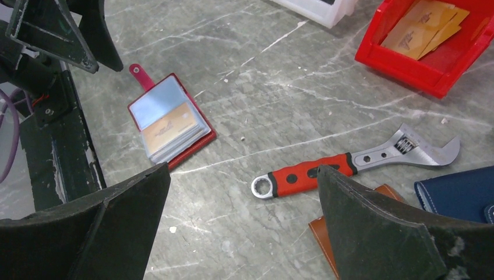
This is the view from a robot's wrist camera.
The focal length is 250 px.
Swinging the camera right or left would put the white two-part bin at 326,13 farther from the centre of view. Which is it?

Left.

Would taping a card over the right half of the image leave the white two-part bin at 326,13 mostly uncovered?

No.

